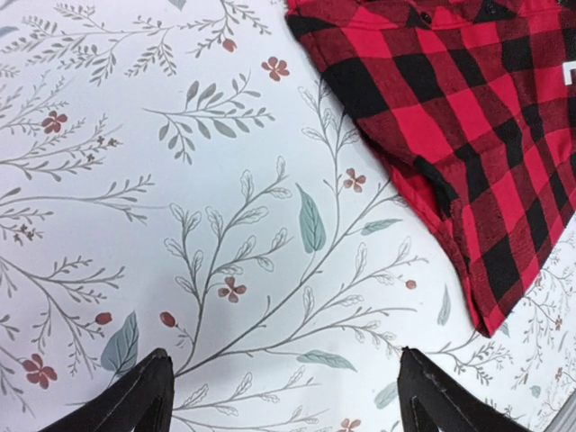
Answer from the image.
With depth held fixed, what translation aligns the gripper with the cloth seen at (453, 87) in m? Round it.
Answer: Approximately 0.13 metres right and 0.09 metres up.
Guess how far the cloth is from the lens. Report lengths in m. Round it.
Answer: It's 0.20 metres away.
